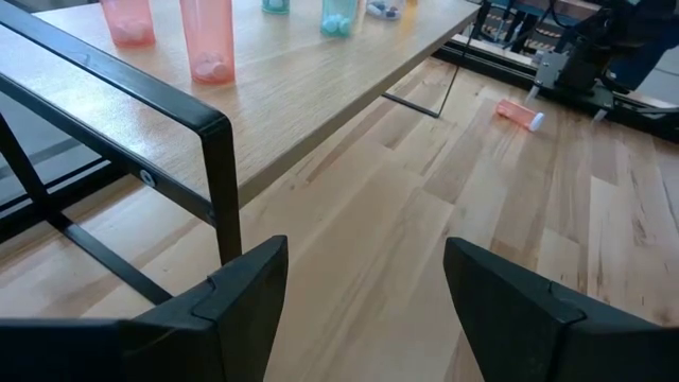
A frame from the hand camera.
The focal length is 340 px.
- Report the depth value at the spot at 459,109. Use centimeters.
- 51.2 centimeters
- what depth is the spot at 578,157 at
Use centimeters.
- 46.0 centimeters
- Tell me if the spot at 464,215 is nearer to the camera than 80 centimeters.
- Yes
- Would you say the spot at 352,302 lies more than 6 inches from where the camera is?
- Yes
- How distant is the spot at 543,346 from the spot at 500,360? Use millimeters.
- 17 millimeters
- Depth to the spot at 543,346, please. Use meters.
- 0.064 meters
